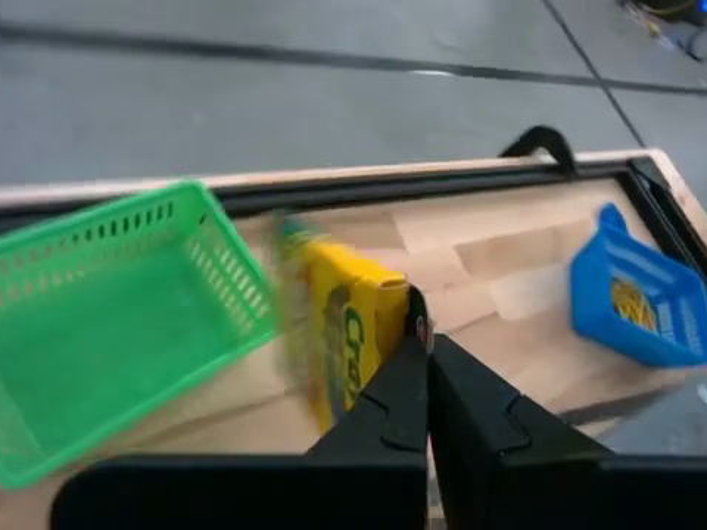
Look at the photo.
Tell me how far into the scene the spot at pixel (585, 133) sits, measured from the camera. About 2.396 metres.
Depth-wise, which is further back, the spot at pixel (473, 74) or the spot at pixel (164, 440)? The spot at pixel (473, 74).
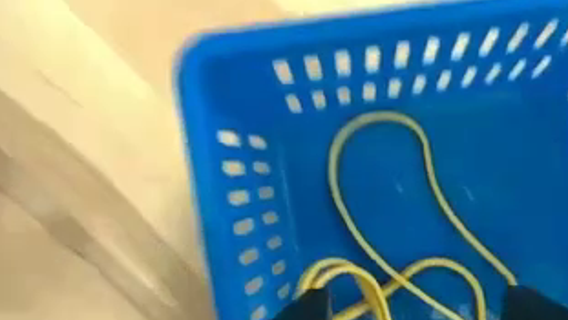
Tell me how far into the scene the spot at pixel (134, 70) sits, measured from the camera. About 0.188 metres.
Depth-wise, which is further back, the spot at pixel (475, 143) or the spot at pixel (320, 300)? The spot at pixel (475, 143).
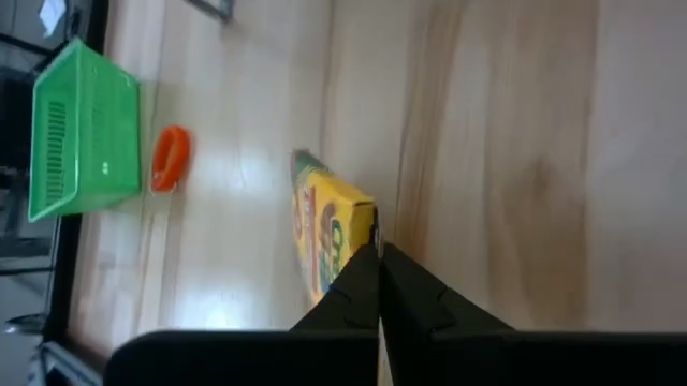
Tell me how far into the scene the spot at pixel (649, 301) sits, measured from the camera. About 0.129 metres.
Depth-wise, which is further back, the spot at pixel (599, 79) or the spot at pixel (75, 61)? The spot at pixel (75, 61).
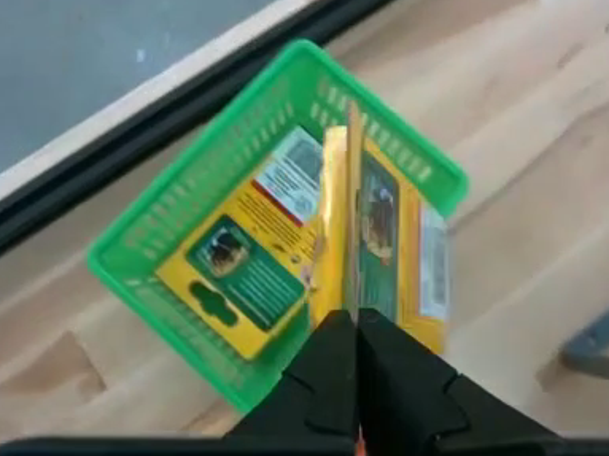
Tell me how far into the scene the spot at pixel (256, 145) sits, measured from the camera. About 0.270 metres.
Depth-wise, which is further back, the spot at pixel (19, 64) or the spot at pixel (606, 177)? The spot at pixel (19, 64).
